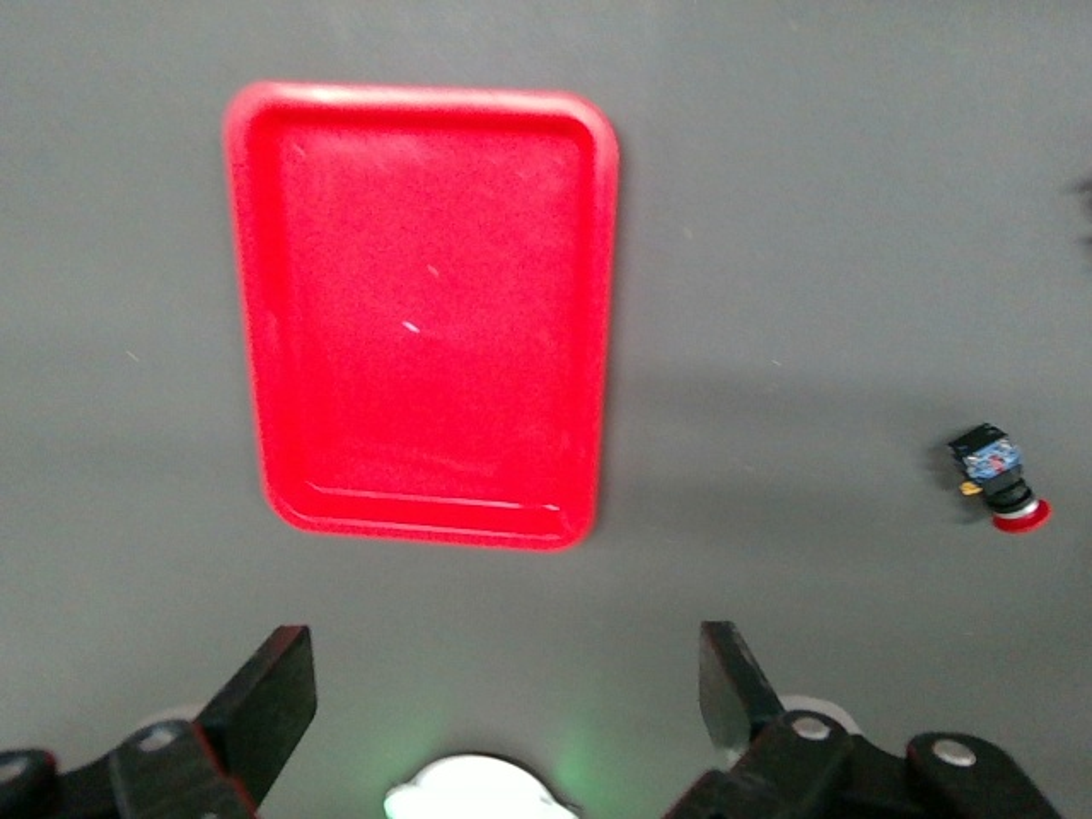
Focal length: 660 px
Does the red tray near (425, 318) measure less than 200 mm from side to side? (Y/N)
N
